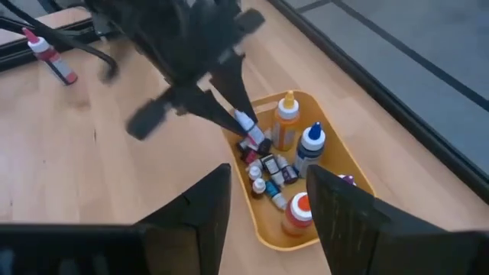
The gripper backs away from the blue bottle near (313, 138) by moving to the left.
Direction to move the gripper sideways, away from the tray near (338, 163): left.
